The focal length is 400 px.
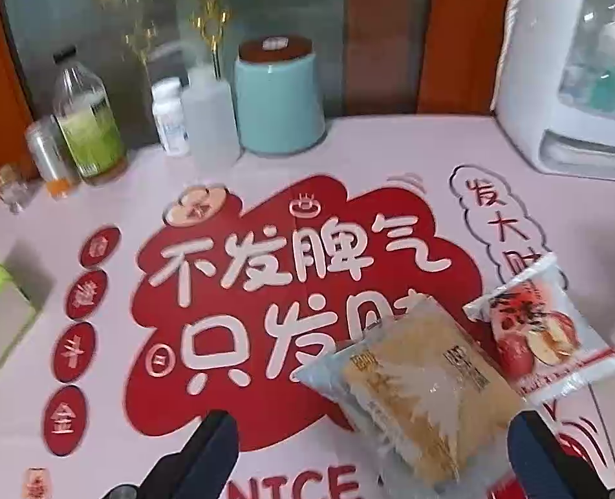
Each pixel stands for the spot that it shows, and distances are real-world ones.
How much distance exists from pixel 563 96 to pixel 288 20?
36.7 cm

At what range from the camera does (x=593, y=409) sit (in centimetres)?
23.9

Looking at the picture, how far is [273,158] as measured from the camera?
49.5 centimetres

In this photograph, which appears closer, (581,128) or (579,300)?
(579,300)

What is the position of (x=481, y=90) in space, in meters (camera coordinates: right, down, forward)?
(0.258, -0.259, 0.546)

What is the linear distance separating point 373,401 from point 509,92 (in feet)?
1.474

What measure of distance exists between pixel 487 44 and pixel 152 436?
0.625 m

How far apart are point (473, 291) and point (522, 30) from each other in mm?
350

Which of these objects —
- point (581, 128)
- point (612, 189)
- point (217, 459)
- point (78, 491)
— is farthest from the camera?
point (612, 189)

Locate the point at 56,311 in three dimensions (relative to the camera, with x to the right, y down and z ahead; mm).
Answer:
(-265, 52, 354)

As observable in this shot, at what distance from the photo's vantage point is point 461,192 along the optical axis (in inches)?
16.88

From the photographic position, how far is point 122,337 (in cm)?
32.5

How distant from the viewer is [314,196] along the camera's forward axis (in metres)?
0.433

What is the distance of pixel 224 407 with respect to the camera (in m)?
0.275

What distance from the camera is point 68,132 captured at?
42.8 cm

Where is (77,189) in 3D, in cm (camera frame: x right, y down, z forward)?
(-33.4, -9.7, 50.4)

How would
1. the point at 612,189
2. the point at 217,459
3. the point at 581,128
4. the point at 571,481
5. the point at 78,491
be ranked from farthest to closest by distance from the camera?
the point at 612,189
the point at 581,128
the point at 78,491
the point at 217,459
the point at 571,481

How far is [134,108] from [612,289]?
2.166 ft

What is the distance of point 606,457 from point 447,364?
0.157 meters

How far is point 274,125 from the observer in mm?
462

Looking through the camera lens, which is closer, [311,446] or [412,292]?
[311,446]

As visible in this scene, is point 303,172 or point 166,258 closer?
point 166,258

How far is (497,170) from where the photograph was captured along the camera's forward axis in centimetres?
46.0
